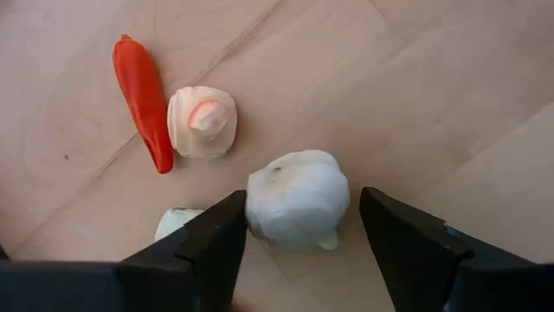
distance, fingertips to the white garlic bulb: 0.023 meters
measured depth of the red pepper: 0.112 meters
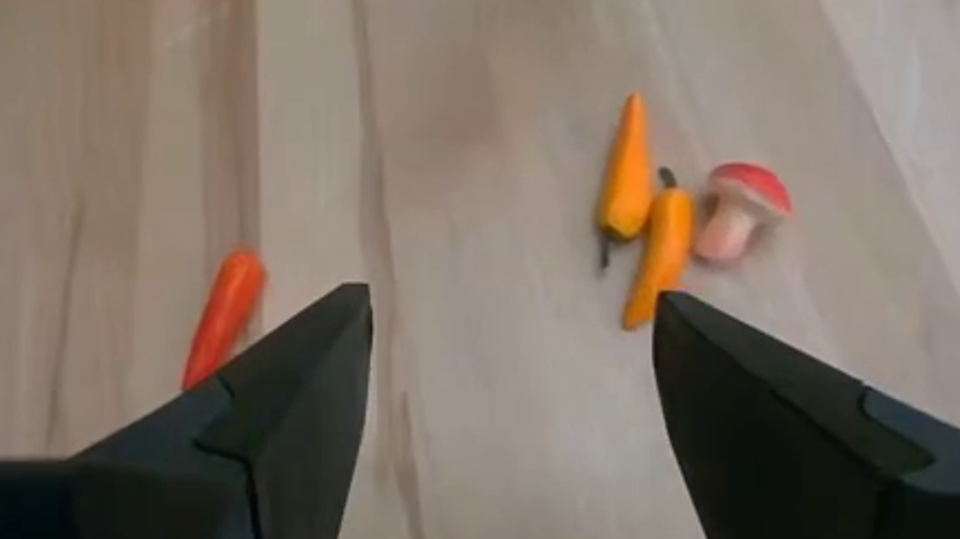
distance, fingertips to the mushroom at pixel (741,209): 0.156 meters
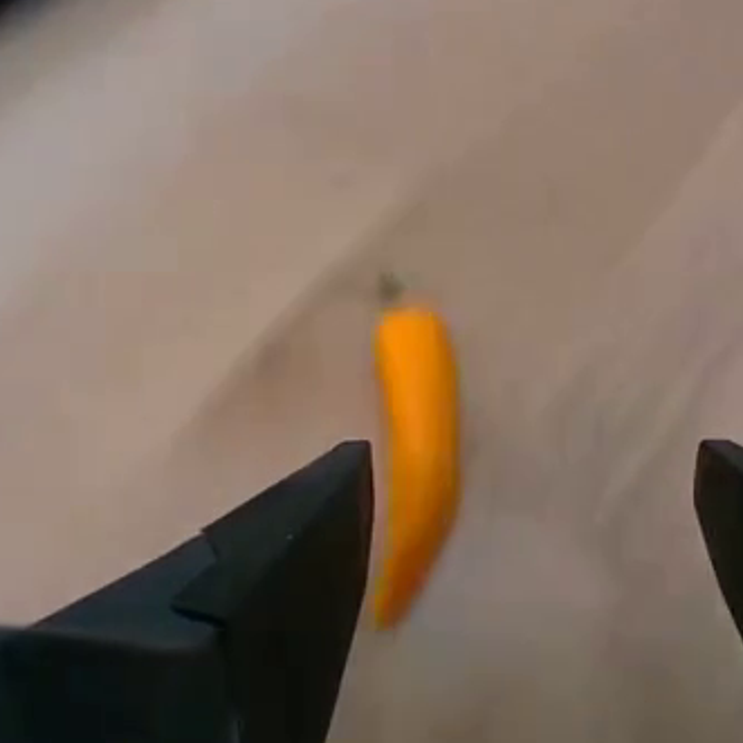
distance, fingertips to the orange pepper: 0.023 meters
